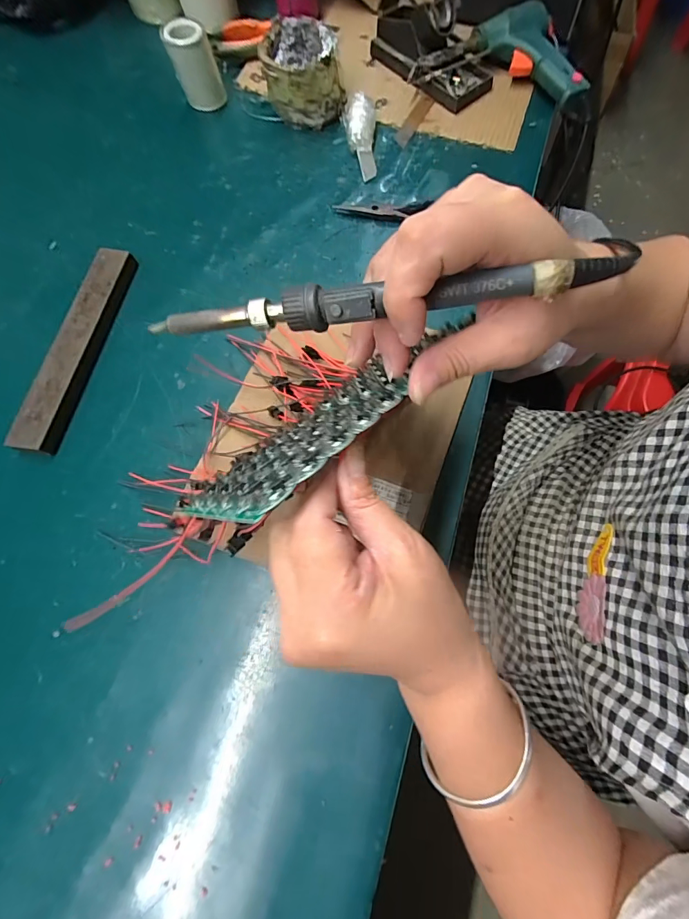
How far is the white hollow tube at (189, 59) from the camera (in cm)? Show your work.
Edges: (176, 17), (214, 112)
True span ≈ 11.9 cm
Span in pixels = √((214 − 176)² + (112 − 17)²) = 102 px
Focal length ≈ 390 px
Distance = focal length × true span ÷ span in pixels = 390 × 11.9 ÷ 102 = 45.5 cm
